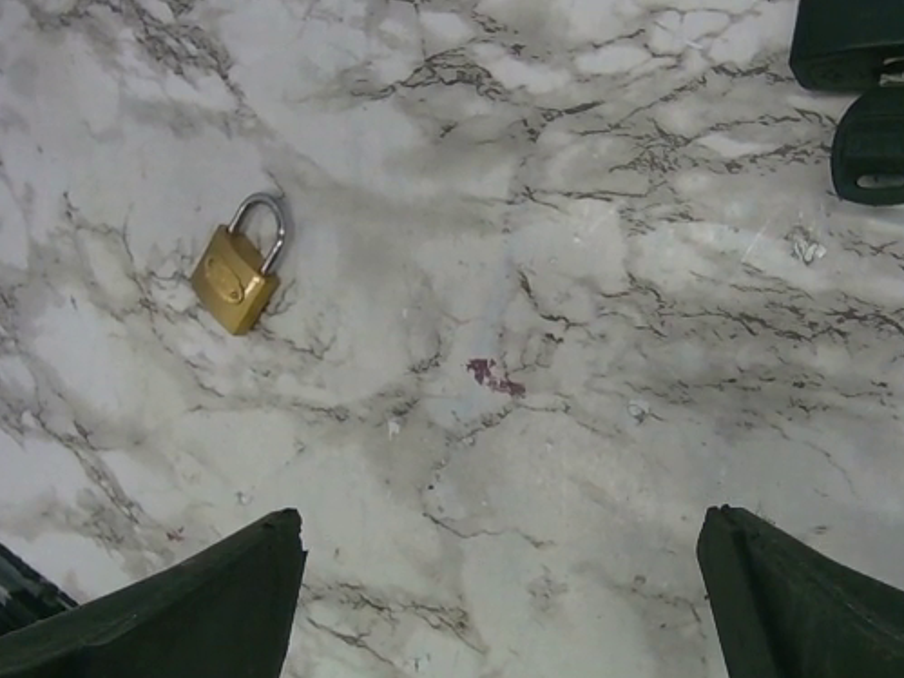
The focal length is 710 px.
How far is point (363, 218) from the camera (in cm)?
27.4
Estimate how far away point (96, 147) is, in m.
0.348
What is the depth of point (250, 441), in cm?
31.8
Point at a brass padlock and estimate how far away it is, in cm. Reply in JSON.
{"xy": [232, 281], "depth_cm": 29.6}
